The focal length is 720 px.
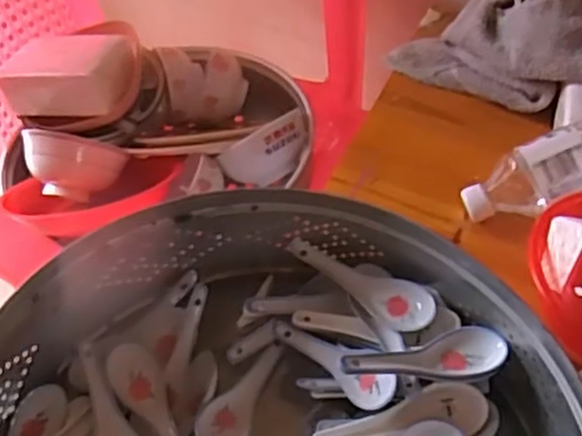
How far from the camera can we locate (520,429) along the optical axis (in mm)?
525

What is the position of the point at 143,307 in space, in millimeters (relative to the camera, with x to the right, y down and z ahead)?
(-120, 73, 587)

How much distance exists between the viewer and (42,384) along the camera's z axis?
53.9 centimetres

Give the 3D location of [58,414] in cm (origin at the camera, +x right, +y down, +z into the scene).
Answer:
(-17.2, 14.5, 53.0)

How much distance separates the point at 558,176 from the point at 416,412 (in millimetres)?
242

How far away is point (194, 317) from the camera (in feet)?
1.831

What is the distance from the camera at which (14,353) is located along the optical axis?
1.638 ft

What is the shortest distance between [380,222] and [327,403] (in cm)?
14.0

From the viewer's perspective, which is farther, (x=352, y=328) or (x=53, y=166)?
(x=53, y=166)

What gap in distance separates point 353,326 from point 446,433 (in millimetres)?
103

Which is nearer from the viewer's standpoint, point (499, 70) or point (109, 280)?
point (109, 280)

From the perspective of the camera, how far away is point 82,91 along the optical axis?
0.775m

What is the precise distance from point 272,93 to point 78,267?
0.463m

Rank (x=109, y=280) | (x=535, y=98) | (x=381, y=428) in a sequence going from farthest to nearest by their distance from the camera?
(x=535, y=98) > (x=109, y=280) > (x=381, y=428)

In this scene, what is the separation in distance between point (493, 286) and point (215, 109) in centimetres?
47.1

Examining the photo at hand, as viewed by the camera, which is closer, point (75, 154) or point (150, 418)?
point (150, 418)

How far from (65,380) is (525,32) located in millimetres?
512

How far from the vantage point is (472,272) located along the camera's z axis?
50.1cm

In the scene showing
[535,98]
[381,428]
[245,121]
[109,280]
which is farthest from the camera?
[245,121]

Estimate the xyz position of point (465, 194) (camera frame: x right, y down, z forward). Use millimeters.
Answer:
(158, -21, 644)

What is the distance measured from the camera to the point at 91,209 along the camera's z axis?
82.2cm

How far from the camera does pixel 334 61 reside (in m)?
0.905

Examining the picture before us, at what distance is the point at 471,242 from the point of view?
644 millimetres
